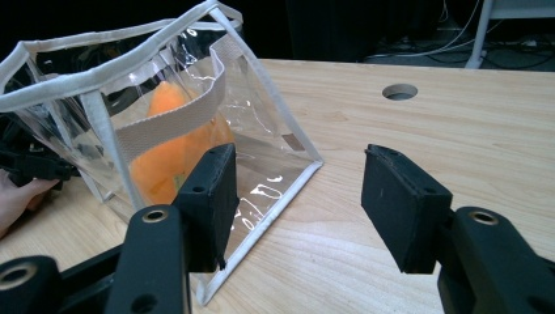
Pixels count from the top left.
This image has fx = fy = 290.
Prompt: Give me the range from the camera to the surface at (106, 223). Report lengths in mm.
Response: It's roughly 362 mm from the lens.

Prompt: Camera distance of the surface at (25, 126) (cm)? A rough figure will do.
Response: That's 36 cm.

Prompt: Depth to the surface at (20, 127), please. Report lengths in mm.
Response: Its depth is about 364 mm.

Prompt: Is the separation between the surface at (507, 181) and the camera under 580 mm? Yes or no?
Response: Yes

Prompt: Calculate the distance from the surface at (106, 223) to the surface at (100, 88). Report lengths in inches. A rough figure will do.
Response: Close to 11 in.

